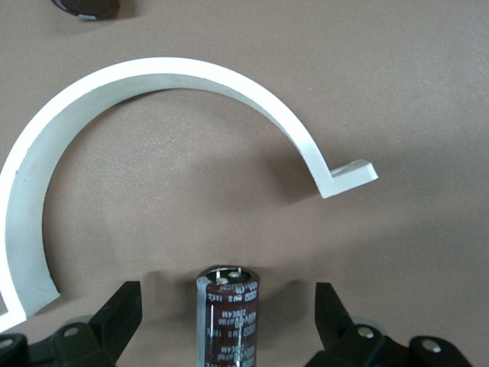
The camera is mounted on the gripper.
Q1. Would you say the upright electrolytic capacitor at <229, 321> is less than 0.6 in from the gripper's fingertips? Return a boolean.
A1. False

